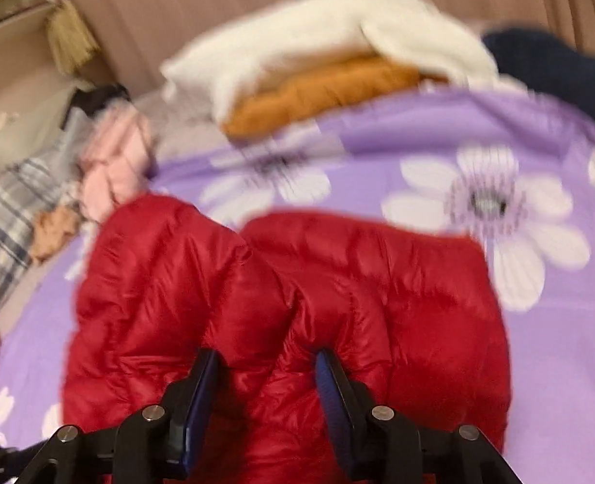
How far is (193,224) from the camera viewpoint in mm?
138

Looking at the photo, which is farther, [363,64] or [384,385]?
[363,64]

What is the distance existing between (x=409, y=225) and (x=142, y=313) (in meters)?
0.254

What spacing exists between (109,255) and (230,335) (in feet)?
0.297

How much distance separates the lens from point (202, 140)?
542 mm

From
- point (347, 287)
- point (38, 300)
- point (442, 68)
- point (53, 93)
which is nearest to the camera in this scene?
point (347, 287)

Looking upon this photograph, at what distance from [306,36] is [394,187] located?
0.274m

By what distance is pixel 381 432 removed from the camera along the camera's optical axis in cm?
6.5

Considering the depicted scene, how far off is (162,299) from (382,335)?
0.096m

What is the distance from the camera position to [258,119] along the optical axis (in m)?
0.428

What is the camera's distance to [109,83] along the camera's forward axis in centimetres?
119.0

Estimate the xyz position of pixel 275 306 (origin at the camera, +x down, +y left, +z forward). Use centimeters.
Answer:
(2.5, 0.8, 11.7)

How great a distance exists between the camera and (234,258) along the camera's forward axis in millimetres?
127

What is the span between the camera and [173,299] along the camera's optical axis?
0.403 ft

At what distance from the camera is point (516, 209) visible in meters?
0.261

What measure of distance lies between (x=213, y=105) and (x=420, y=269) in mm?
432

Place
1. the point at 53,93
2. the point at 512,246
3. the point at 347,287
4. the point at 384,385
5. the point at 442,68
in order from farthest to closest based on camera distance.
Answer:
1. the point at 53,93
2. the point at 442,68
3. the point at 512,246
4. the point at 347,287
5. the point at 384,385

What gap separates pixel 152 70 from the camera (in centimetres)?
114.3

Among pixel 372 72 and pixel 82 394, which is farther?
pixel 372 72

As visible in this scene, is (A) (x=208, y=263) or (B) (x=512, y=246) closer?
(A) (x=208, y=263)

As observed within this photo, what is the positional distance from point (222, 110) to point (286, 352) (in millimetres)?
416

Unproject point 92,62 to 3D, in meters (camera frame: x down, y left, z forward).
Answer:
(-0.966, 0.988, 1.080)

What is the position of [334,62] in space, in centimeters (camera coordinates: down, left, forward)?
(-27.5, -6.2, 40.4)
